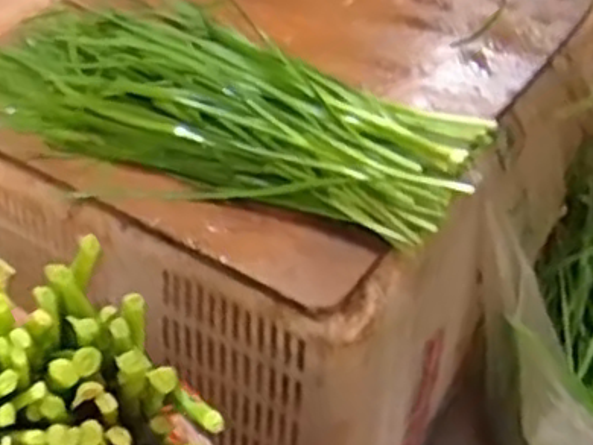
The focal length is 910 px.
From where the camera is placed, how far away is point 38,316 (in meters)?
0.240

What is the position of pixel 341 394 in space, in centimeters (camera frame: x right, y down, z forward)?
(3.3, 13.0, 69.4)

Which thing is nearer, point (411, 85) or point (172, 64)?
point (172, 64)

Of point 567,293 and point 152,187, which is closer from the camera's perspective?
point 152,187

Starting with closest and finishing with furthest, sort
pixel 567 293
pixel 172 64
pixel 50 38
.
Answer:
pixel 172 64 → pixel 50 38 → pixel 567 293

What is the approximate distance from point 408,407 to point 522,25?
0.393 metres

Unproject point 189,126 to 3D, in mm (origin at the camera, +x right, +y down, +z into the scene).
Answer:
(-83, -74, 696)

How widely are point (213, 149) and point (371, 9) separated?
30.0 cm

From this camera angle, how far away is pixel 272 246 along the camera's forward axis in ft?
2.155

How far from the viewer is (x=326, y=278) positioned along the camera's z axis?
2.080ft

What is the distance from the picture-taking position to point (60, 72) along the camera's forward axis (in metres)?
0.746

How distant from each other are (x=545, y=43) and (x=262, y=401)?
42.7 centimetres

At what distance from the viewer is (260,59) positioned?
0.708 meters

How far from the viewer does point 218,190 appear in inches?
27.29

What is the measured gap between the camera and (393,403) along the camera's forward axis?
2.512 ft

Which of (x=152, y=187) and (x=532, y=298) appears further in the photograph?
(x=532, y=298)

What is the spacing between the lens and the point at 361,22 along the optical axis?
2.892ft

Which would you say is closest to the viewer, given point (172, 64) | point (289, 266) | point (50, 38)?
point (289, 266)

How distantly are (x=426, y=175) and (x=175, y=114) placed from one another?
0.200 meters

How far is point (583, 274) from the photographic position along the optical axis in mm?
935

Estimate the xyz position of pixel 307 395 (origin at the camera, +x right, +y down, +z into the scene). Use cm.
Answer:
(0.8, 12.9, 68.2)

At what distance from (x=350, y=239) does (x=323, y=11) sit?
31.6 centimetres

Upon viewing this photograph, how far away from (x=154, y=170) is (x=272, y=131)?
103 millimetres
